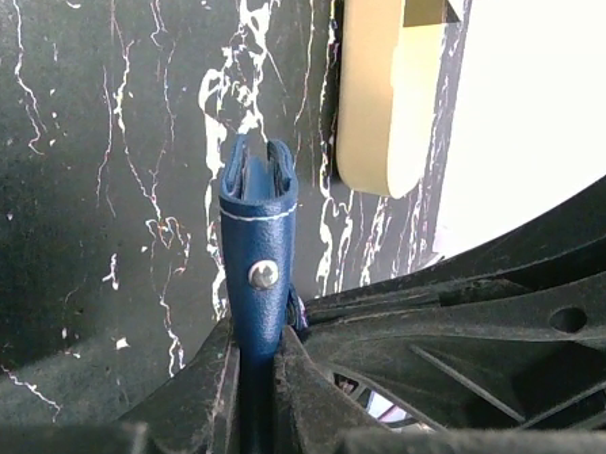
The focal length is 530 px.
The estimated depth of pixel 502,126 from the camera is 74 centimetres.
The depth of pixel 205,54 is 24 centimetres.
In this photo, of pixel 151,213 and pixel 4,401, the one closer to the camera is pixel 4,401.
The estimated distance from pixel 340,18 to pixel 266,393 is 31 centimetres.
